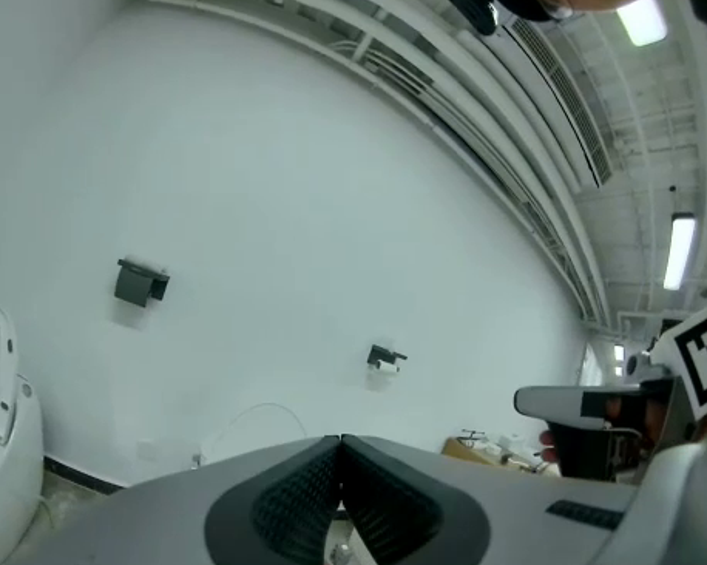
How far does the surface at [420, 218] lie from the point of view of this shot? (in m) The depth is 1.293 meters.
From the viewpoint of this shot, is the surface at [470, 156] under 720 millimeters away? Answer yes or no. no
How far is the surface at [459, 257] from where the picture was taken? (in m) Roughly 1.425 meters.
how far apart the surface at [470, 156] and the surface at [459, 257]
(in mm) I get 684 millimeters.
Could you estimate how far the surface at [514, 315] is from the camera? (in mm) I'd estimate 1727 millimeters.
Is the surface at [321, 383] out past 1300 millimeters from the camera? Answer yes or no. no
